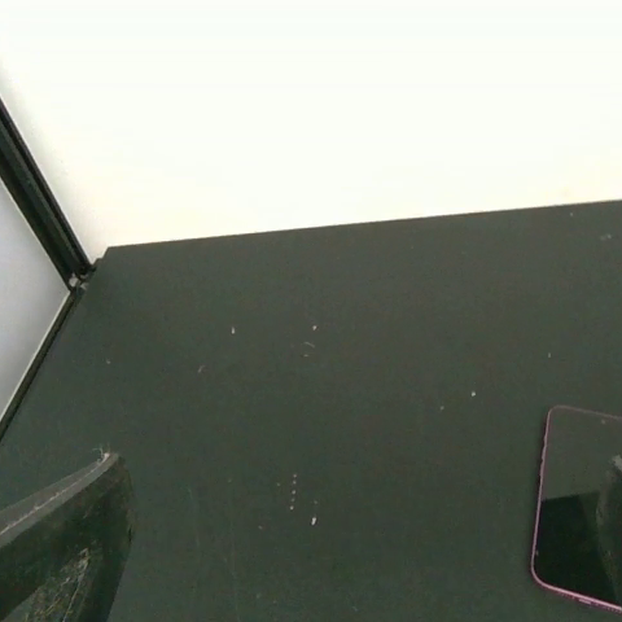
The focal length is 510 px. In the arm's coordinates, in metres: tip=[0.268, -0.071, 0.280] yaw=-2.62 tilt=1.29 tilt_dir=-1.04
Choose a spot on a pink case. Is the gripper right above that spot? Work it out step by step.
Pink case: pixel (585, 599)
Where the gripper would land: below the image
Error right in the image ~ 0.130 m
Error up in the image ~ 0.071 m
Image right, in the arm's axes = (cos(yaw), sin(yaw)) = (cos(-2.62), sin(-2.62)) = (-0.867, -0.498)
Image up, in the arm's axes = (-sin(yaw), cos(yaw)) = (0.498, -0.867)
Move = error right * image right + error up * image up = 0.130 * (-0.867, -0.498) + 0.071 * (0.498, -0.867) = (-0.077, -0.126) m
Target = tip + move = (0.268, -0.071) + (-0.077, -0.126) = (0.191, -0.197) m
Length of the move = sqrt((-0.077)**2 + (-0.126)**2) = 0.148 m
Lined up (within 0.02 m)? 0.148 >= 0.02, so no
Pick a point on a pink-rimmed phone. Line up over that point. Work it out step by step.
Pink-rimmed phone: pixel (585, 439)
Where the gripper would land: below the image
Error right in the image ~ 0.165 m
Error up in the image ~ 0.188 m
Image right, in the arm's axes = (cos(yaw), sin(yaw)) = (cos(-2.62), sin(-2.62)) = (-0.867, -0.498)
Image up, in the arm's axes = (-sin(yaw), cos(yaw)) = (0.498, -0.867)
Move = error right * image right + error up * image up = 0.165 * (-0.867, -0.498) + 0.188 * (0.498, -0.867) = (-0.049, -0.245) m
Target = tip + move = (0.268, -0.071) + (-0.049, -0.245) = (0.219, -0.316) m
Length of the move = sqrt((-0.049)**2 + (-0.245)**2) = 0.250 m
Lined up to begin with (within 0.02 m)? 0.250 >= 0.02, so no
